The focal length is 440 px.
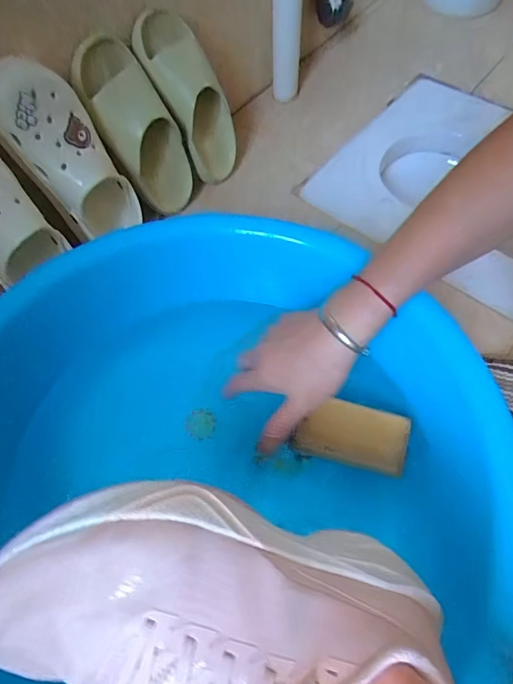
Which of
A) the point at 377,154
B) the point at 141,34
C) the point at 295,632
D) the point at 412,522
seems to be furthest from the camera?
the point at 377,154

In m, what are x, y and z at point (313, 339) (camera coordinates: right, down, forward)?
(0.046, -0.002, 0.348)

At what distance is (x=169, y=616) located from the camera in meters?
0.21

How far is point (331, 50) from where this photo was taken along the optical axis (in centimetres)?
85.7

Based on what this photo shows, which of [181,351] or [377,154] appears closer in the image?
[181,351]

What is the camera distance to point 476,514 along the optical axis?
0.37 metres

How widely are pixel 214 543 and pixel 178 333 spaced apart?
31.0 centimetres

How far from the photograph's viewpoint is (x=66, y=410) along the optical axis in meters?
0.47

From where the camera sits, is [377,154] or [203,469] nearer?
[203,469]

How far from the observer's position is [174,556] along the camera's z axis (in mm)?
223

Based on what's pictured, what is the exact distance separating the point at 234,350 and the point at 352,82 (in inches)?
28.52

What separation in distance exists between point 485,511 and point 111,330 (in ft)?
1.34

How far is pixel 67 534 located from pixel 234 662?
101 millimetres

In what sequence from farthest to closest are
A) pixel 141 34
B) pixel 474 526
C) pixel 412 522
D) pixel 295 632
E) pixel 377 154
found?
pixel 377 154
pixel 141 34
pixel 412 522
pixel 474 526
pixel 295 632

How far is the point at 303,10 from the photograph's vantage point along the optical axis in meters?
0.81

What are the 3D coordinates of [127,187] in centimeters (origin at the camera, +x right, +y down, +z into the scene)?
(-17.7, -21.2, 59.9)

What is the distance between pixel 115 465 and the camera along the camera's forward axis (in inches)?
18.65

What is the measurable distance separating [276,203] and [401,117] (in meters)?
0.30

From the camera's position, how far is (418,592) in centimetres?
25.0

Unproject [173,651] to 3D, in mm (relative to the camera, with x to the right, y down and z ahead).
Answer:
(-39, 145, 204)

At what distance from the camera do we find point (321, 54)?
2.857ft

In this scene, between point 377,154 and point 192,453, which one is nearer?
point 192,453

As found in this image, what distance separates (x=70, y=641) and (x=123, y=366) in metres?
0.32
